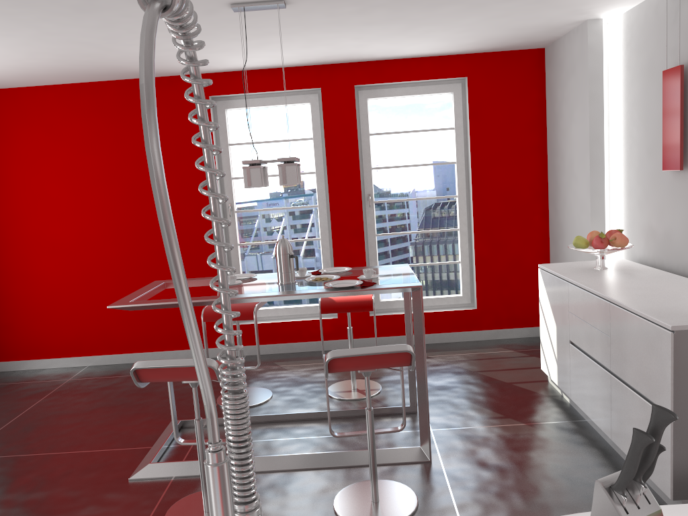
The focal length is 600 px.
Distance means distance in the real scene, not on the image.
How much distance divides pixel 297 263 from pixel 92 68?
2643 mm

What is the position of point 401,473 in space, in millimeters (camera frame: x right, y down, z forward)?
(309, 1160, 3209)

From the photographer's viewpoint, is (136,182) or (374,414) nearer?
(374,414)

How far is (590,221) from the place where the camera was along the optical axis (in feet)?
14.7

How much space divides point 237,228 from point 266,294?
2494mm

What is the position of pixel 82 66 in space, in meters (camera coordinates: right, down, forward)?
(-2.05, -1.50, 4.68)

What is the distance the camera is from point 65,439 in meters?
3.97

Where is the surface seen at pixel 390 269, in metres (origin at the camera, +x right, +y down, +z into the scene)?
(0.30, 0.07, 3.79)

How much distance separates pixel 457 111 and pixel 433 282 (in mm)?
1589

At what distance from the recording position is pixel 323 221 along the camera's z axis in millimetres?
5568

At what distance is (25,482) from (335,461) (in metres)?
1.78

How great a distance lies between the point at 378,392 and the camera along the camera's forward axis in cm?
440

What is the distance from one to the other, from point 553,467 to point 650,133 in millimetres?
2264

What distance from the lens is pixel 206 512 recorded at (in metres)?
2.94

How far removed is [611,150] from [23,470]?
15.0ft

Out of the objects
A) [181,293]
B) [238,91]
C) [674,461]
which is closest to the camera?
[181,293]

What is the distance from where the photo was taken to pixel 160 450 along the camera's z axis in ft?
11.8

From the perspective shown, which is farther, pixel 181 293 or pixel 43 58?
pixel 43 58

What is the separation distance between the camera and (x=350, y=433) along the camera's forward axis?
3.07 meters

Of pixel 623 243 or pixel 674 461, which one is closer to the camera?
pixel 674 461

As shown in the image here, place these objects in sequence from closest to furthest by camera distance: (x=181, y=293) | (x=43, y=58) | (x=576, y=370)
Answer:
1. (x=181, y=293)
2. (x=576, y=370)
3. (x=43, y=58)

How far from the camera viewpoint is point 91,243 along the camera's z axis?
217 inches

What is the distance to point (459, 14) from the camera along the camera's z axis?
12.8ft
